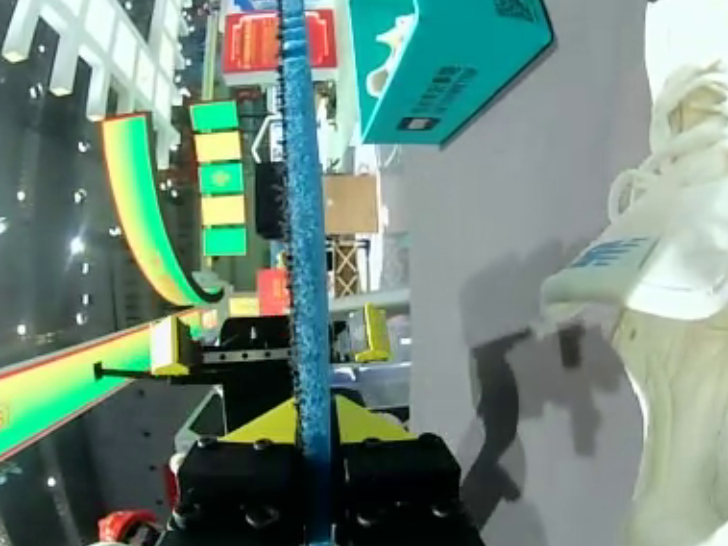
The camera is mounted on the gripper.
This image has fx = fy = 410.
**The spot at [112, 100] is less than 43 ft from camera, true? Format: JSON**
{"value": true}

**Is the spot at [402, 72] farther from the camera than the spot at [227, 164], or is it the other way around? Format: JSON**
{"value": "spot at [227, 164]"}

**Which sits in front relative to the camera, the spot at [22, 391] or the spot at [72, 479]? Format: JSON**
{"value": "spot at [22, 391]"}

**The spot at [110, 6] nearer to the lens than the spot at [500, 127]? Format: JSON**
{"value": false}

**Can you estimate how far the spot at [402, 72] is from the spot at [110, 6] in feet? Format: JSON**
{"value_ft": 27.0}

**Q: distance between the spot at [72, 479] and the spot at [227, 164] in feet? Format: JSON**
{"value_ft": 21.4}

